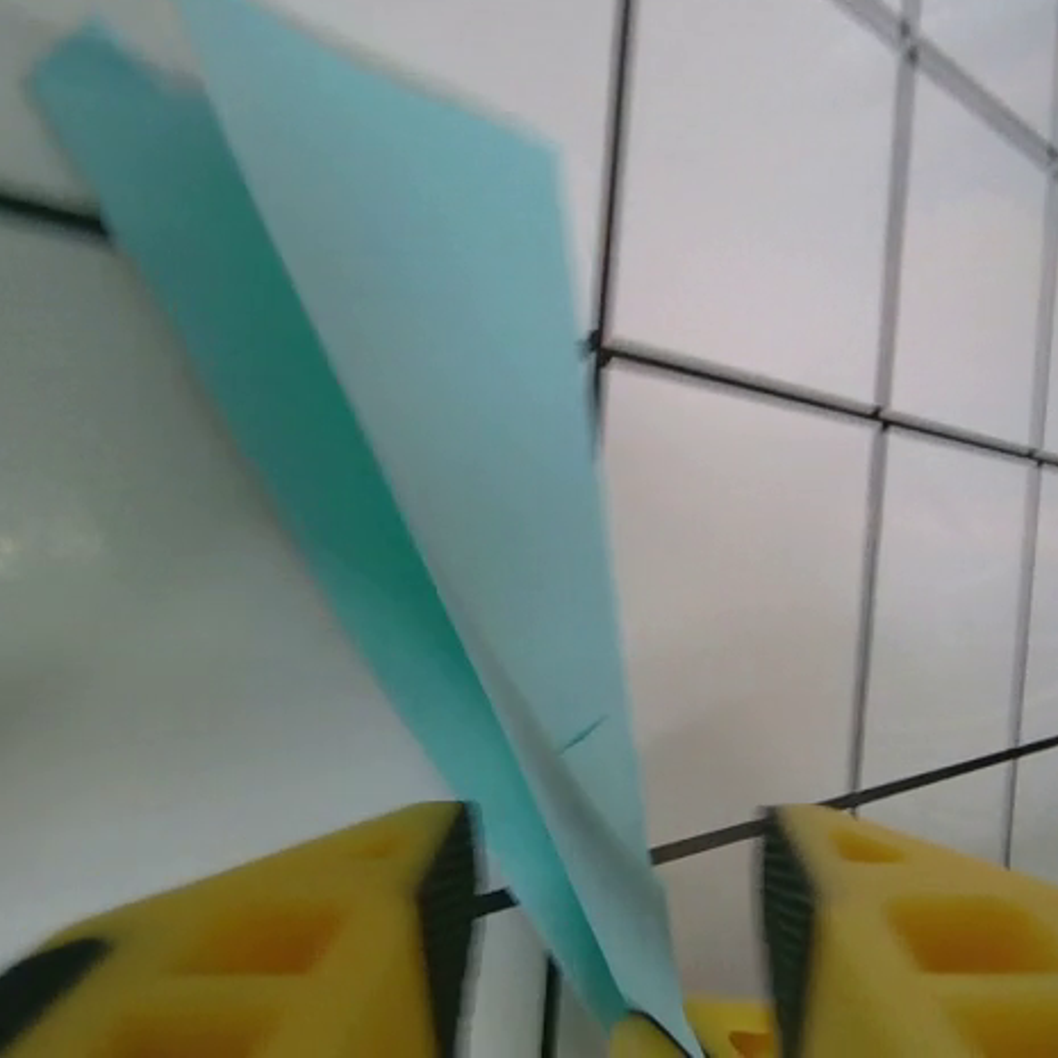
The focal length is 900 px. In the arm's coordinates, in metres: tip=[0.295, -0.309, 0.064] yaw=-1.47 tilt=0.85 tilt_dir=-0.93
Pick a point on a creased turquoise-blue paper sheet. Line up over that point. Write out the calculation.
Creased turquoise-blue paper sheet: at (415, 328)
Spot straight below the gripper: (341, 723)
Offset right in the picture ~ 0.013 m
Offset up in the picture ~ 0.061 m
Picture right, in the arm's axes = (cos(yaw), sin(yaw)) = (cos(-1.47), sin(-1.47)) = (0.101, -0.995)
Picture up, in the arm's axes = (-sin(yaw), cos(yaw)) = (0.995, 0.101)
Move = offset right * picture right + offset up * picture up = 0.013 * (0.101, -0.995) + 0.061 * (0.995, 0.101) = (0.062, -0.007) m
Target = tip + move = (0.295, -0.309) + (0.062, -0.007) = (0.357, -0.316) m
Distance to move = sqrt(0.062**2 + (-0.007)**2) = 0.062 m
Lined up before the move (within 0.02 m)? 0.062 >= 0.02, so no
